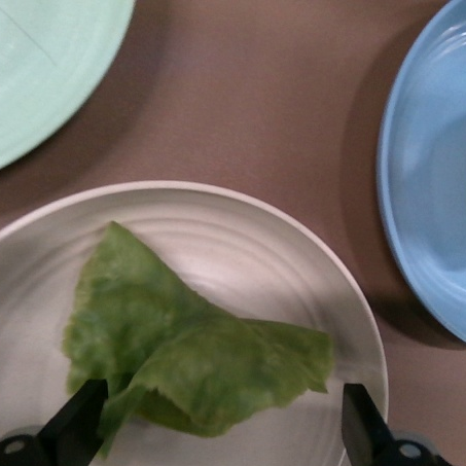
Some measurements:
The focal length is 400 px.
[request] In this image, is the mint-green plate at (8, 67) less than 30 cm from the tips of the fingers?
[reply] Yes.
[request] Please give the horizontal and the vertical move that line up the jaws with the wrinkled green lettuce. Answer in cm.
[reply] Left 1.3 cm, up 2.4 cm.
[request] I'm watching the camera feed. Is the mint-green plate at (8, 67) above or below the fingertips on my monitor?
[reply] Above.
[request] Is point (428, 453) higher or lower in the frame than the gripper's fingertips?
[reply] Lower.
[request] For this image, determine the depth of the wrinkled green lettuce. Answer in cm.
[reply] 14.1 cm.
